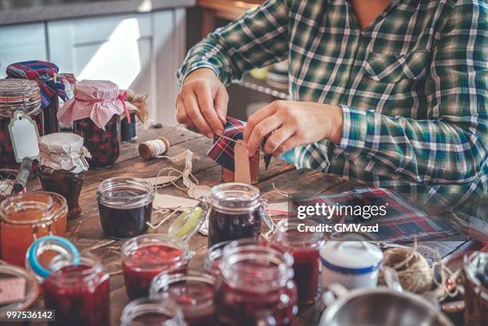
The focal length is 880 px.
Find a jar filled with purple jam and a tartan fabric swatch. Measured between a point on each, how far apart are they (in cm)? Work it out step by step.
Jar filled with purple jam: at (124, 206), depth ≈ 120.4 cm
Tartan fabric swatch: at (388, 224), depth ≈ 129.3 cm
Difference across the image ≈ 37.8 cm
Depth difference = 129.3 - 120.4 = 8.9 cm
Distance = sqrt(difference across the image^2 + depth difference^2) = sqrt(37.8^2 + 8.9^2) = 38.8 cm
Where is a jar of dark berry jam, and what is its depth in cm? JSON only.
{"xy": [63, 167], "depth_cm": 124.4}
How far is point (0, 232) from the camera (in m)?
1.106
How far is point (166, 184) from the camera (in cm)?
140.6
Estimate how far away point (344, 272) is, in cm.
103.6
